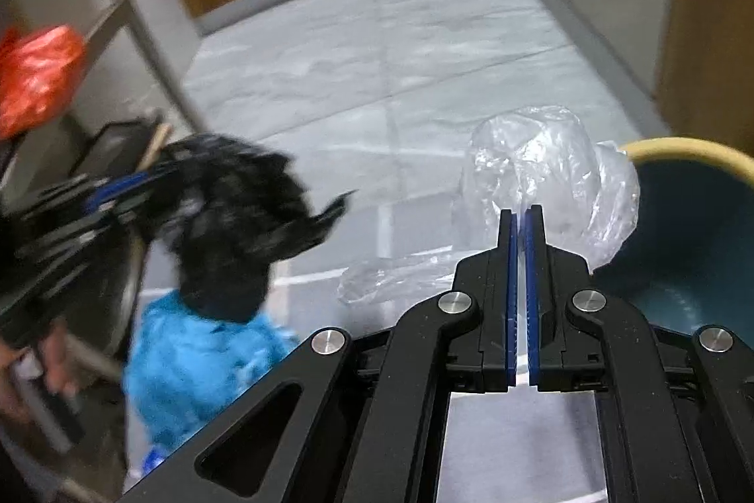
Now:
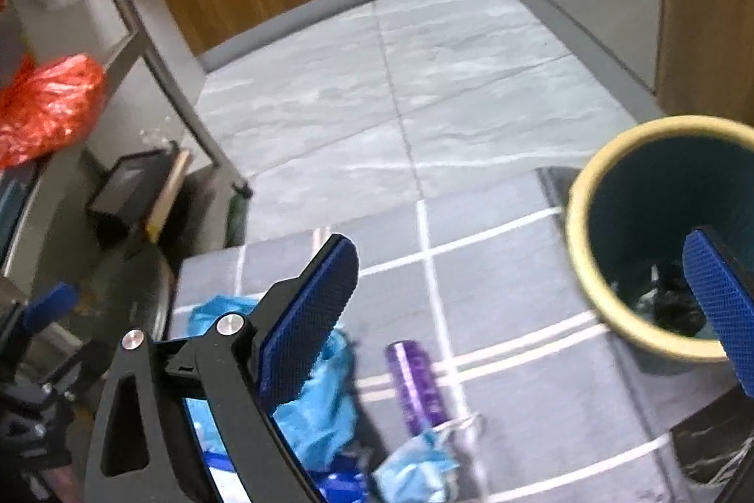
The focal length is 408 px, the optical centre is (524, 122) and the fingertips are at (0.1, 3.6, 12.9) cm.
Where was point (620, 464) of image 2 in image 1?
out of view
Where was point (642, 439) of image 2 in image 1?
[586, 490]
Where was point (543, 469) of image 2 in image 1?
out of view
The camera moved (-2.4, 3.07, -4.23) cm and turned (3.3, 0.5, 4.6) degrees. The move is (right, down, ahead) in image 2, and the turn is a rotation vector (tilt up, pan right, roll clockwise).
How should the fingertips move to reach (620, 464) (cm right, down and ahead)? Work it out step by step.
Same point in image 1: out of view, so can't triangulate
Depth ≈ 21.5 cm
Right of the camera ≈ 7.1 cm
Down from the camera ≈ 25.3 cm
Offset = (right, down, depth) − fingertips = (7.1, 25.3, 21.5) − (0.1, 3.6, 12.9) = (7.0, 21.7, 8.6) cm
If I closed now, would that point be between the fingertips? no
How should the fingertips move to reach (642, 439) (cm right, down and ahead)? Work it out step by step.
Same point in image 1: (586, 490)
Lens distortion: too large to triangulate
Depth ≈ 22.7 cm
Right of the camera ≈ 8.9 cm
Down from the camera ≈ 23.8 cm
Offset = (right, down, depth) − fingertips = (8.9, 23.8, 22.7) − (0.1, 3.6, 12.9) = (8.8, 20.2, 9.8) cm
If I closed now, would that point be between the fingertips? no
